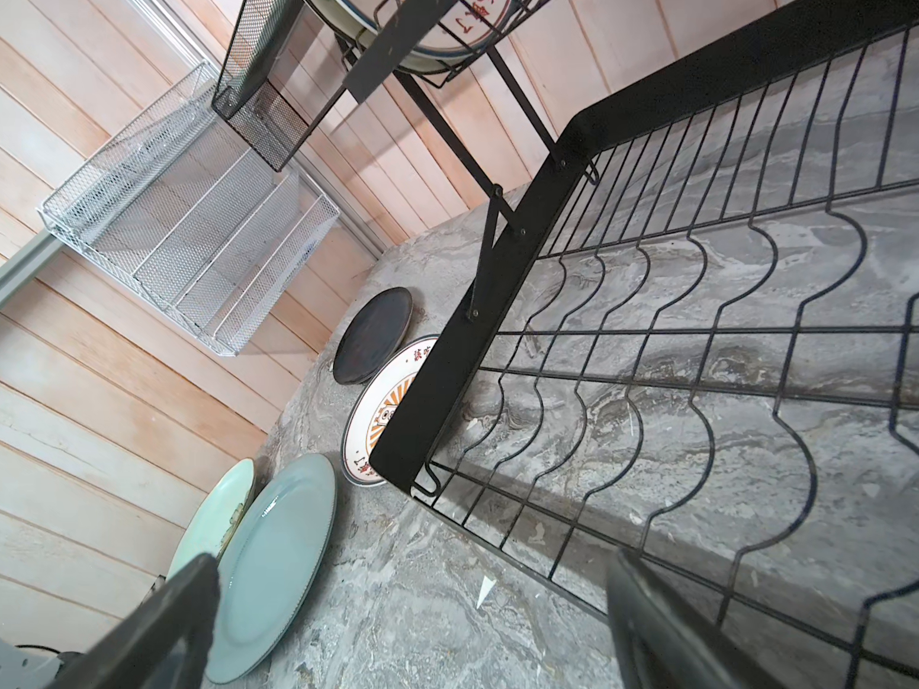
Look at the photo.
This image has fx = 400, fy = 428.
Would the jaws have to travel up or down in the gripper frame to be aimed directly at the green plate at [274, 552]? To aim directly at the green plate at [274, 552], the end effector must shift, in its own frame, down.
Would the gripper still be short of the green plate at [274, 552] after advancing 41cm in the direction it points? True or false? False.
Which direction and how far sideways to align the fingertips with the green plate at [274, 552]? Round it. Measured left/right from the fingertips, the green plate at [274, 552] sits 15cm to the left.
